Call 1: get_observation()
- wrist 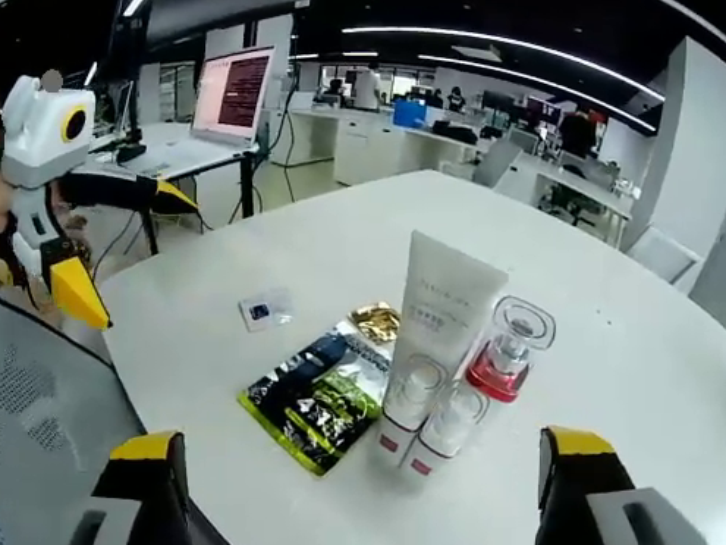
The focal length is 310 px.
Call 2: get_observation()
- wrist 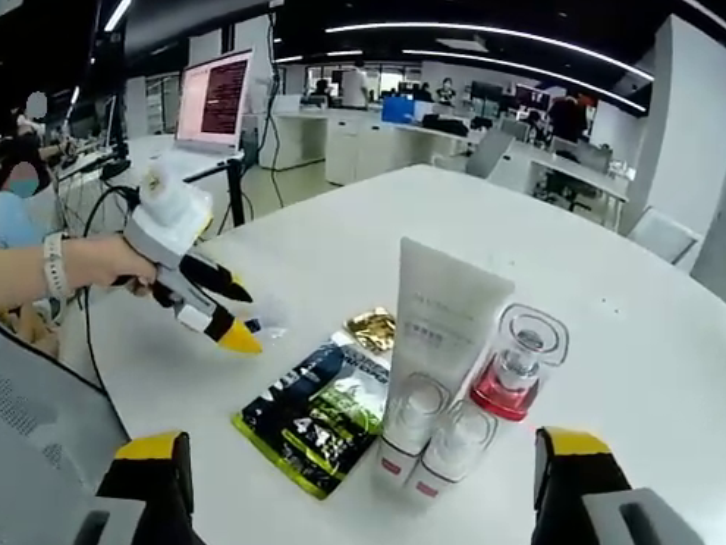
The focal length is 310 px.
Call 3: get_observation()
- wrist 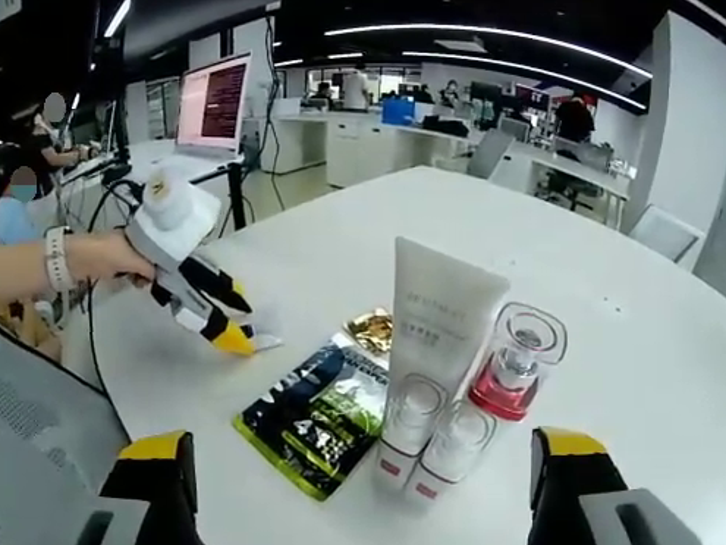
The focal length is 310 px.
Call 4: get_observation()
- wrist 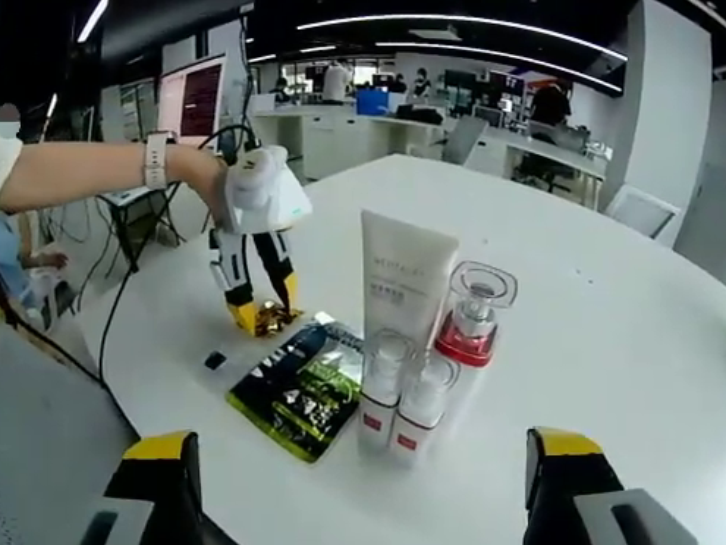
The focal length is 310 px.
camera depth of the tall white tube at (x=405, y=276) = 18.0 centimeters
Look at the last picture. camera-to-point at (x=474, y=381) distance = 18.3 centimeters
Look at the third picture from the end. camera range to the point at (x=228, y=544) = 14.9 centimeters
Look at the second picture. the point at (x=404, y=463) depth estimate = 16.6 centimeters
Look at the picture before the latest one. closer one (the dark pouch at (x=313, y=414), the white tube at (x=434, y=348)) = The white tube
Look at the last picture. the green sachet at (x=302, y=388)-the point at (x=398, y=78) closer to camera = The green sachet at (x=302, y=388)
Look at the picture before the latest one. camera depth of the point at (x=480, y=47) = 427.4 centimeters
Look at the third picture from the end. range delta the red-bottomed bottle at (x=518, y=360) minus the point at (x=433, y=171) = -93.9 centimeters
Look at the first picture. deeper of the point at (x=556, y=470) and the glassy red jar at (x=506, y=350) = The glassy red jar at (x=506, y=350)
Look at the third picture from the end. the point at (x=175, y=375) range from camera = 28.2 centimeters
